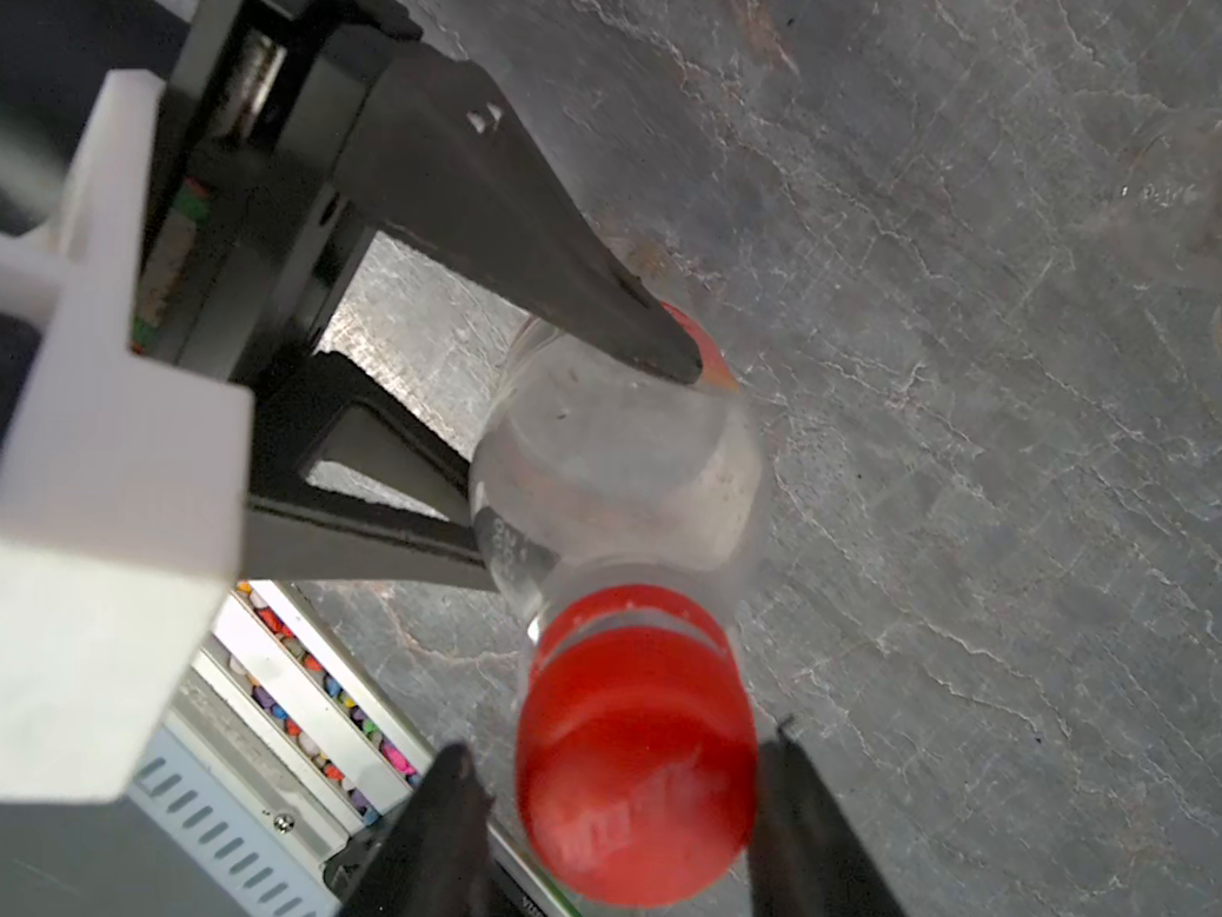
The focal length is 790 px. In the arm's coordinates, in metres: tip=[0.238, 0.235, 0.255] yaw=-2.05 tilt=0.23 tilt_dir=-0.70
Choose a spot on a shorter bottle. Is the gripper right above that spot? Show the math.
Shorter bottle: pixel (611, 813)
Spot straight below the gripper: (618, 797)
Offset right in the image ≈ -0.001 m
Offset up in the image ≈ 0.004 m
Image right, in the arm's axes = (cos(yaw), sin(yaw)) = (cos(-2.05), sin(-2.05)) = (-0.461, -0.887)
Image up, in the arm's axes = (-sin(yaw), cos(yaw)) = (0.887, -0.461)
Move = offset right × image right + offset up × image up = -0.001 × (-0.461, -0.887) + 0.004 × (0.887, -0.461) = (0.004, -0.001) m
Goal = tip + move = (0.238, 0.235) + (0.004, -0.001) = (0.242, 0.234) m
Length of the move = √(0.004² + (-0.001)²) = 0.004 m
Lined up (within 0.02 m)? 0.004 < 0.02, so yes
